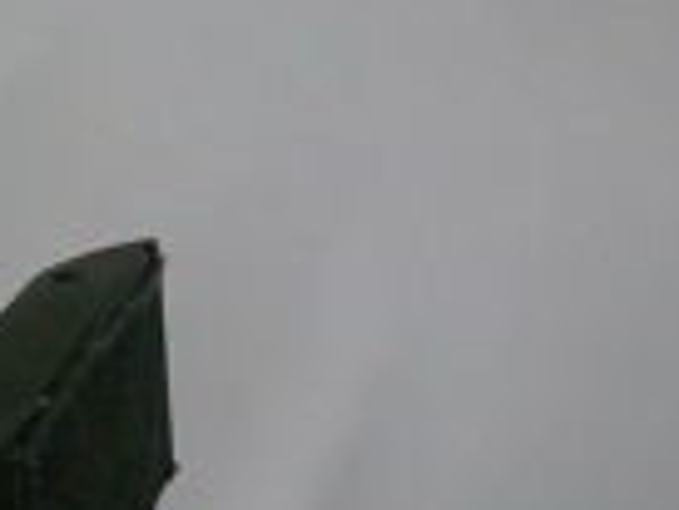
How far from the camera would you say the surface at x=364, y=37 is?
25.4 cm.
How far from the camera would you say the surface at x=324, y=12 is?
25.6 cm.
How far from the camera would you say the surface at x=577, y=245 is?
23.3 cm.
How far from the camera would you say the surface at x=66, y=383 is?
7.9 cm.
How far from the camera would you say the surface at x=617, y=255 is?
23.3 cm.
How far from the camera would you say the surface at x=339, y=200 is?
22.9 cm.
